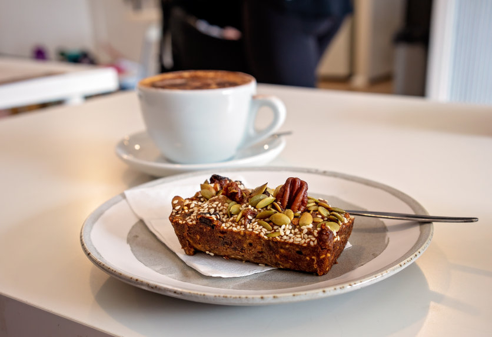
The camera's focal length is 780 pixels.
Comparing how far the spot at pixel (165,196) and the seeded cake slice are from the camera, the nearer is the seeded cake slice.
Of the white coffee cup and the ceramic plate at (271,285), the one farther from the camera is the white coffee cup.
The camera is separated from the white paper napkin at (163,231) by 507 mm.
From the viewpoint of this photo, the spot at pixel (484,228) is 529 mm away.
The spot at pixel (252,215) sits 475 mm from the camera.
